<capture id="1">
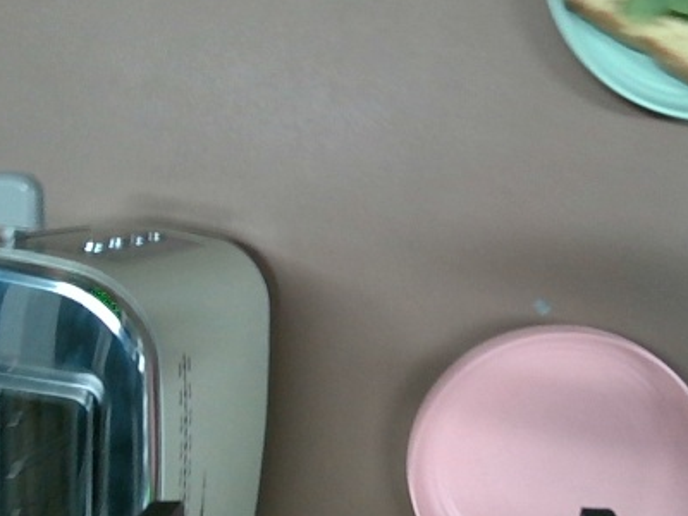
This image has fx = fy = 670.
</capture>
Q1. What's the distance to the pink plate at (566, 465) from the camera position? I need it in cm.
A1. 43 cm

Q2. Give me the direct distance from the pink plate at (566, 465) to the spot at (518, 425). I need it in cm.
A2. 4 cm

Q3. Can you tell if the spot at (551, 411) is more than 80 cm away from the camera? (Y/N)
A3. N

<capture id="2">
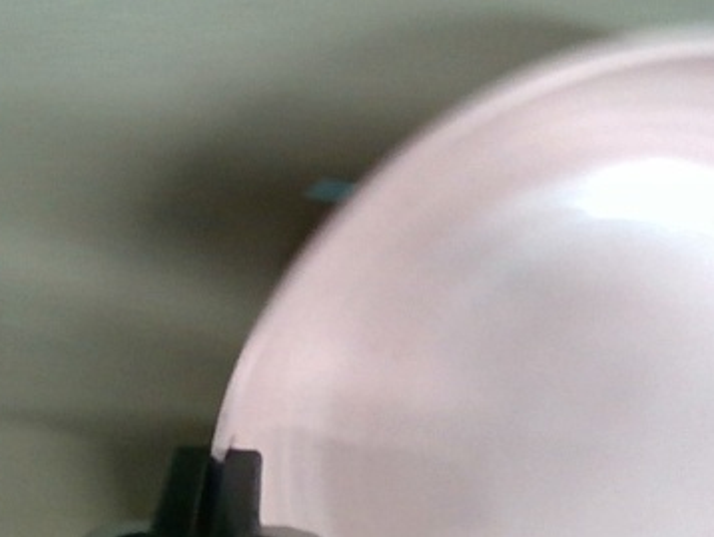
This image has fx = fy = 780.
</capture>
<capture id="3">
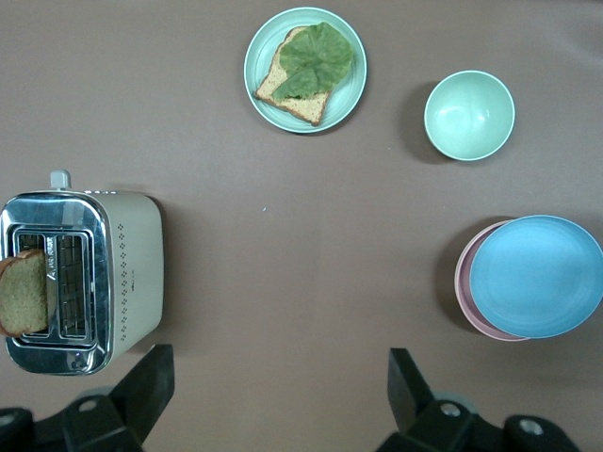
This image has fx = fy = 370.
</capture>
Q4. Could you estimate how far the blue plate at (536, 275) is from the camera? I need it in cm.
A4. 58 cm

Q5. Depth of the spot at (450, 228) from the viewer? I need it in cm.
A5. 62 cm

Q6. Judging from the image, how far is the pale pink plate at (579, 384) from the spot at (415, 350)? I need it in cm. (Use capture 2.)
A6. 4 cm

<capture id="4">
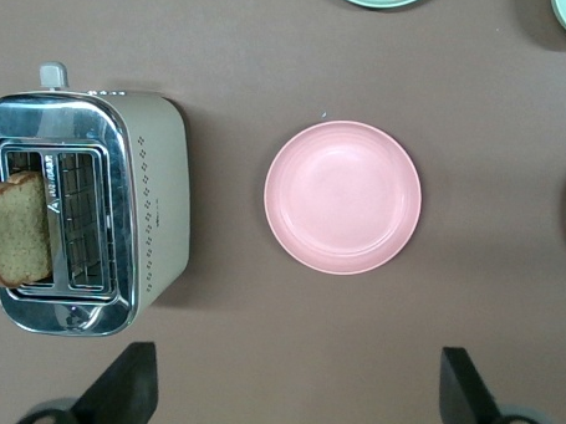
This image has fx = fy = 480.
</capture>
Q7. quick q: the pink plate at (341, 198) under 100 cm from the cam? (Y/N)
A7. Y

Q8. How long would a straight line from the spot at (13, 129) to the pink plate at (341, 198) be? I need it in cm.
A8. 37 cm

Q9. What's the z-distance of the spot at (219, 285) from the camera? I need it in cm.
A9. 68 cm

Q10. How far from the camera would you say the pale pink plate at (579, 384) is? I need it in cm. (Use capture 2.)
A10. 19 cm

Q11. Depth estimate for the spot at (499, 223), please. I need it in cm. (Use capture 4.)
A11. 60 cm

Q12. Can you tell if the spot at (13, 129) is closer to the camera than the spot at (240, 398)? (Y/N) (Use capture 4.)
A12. Y

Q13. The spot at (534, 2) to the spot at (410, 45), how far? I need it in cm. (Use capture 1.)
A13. 8 cm

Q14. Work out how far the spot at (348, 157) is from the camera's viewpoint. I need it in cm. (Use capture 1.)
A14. 44 cm

